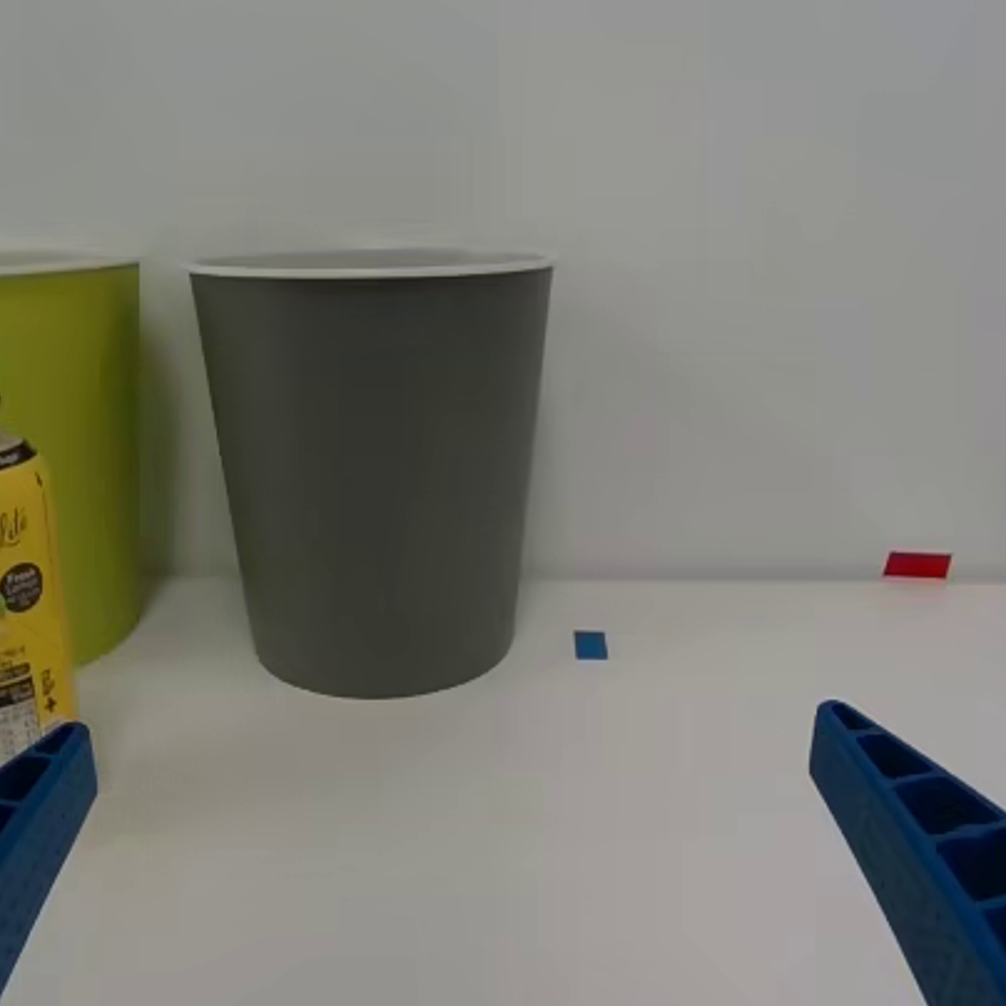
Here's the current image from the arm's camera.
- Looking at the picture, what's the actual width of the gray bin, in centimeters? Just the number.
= 16.6
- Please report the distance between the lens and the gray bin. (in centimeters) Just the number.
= 48.4
